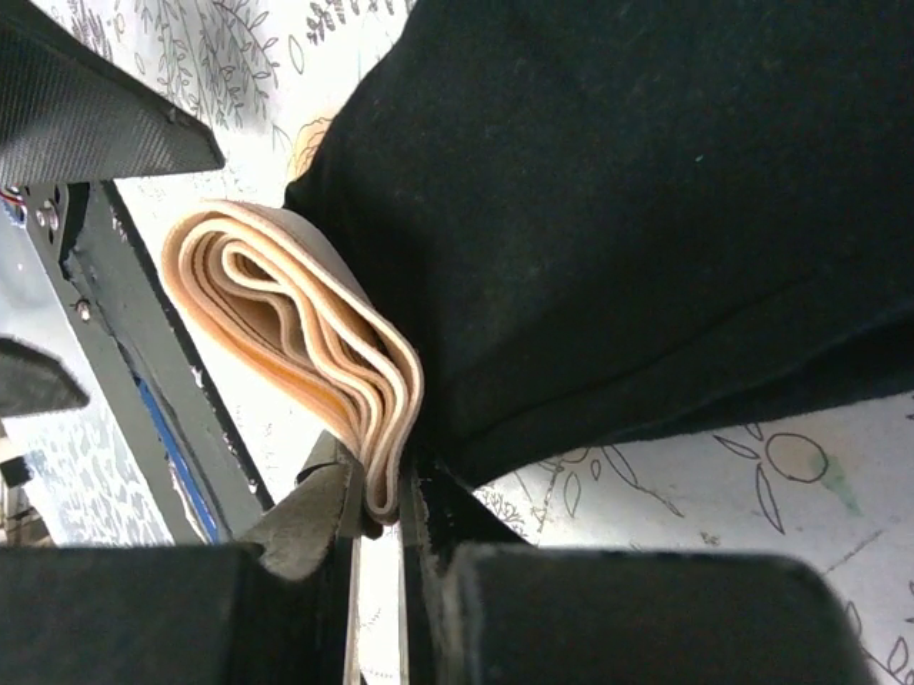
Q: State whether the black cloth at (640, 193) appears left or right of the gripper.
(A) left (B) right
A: B
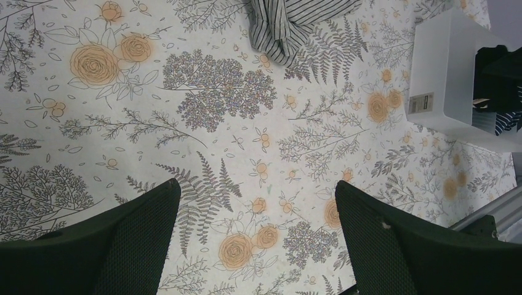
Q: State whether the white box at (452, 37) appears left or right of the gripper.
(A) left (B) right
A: B
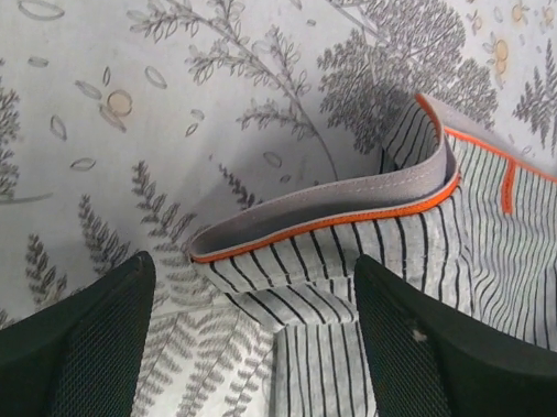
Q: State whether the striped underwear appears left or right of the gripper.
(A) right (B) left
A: A
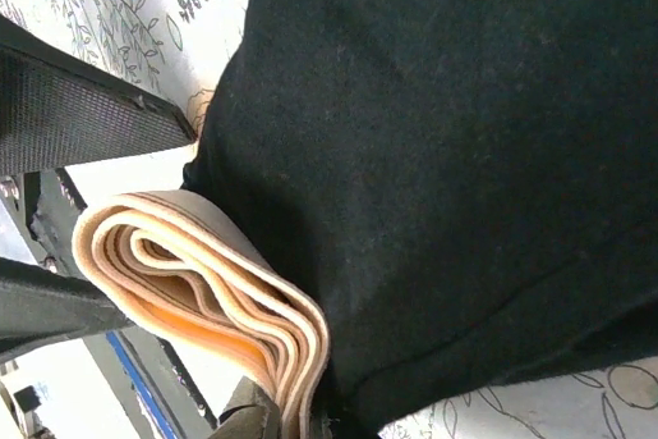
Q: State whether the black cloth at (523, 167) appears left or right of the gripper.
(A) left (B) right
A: B
